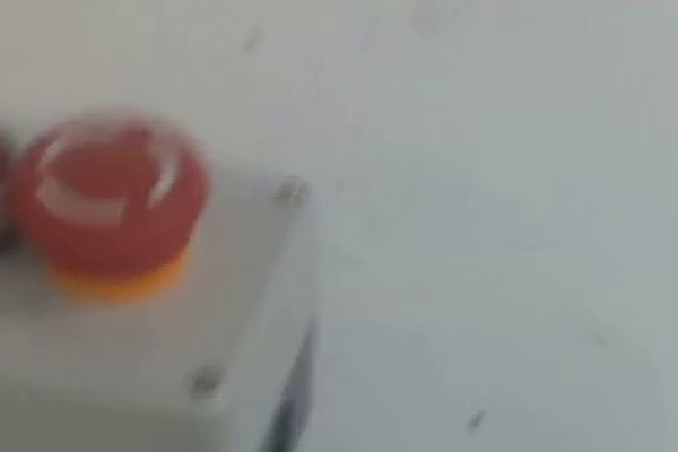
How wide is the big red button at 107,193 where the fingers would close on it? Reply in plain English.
The physical width of the big red button at 107,193 comes out to 4 centimeters.
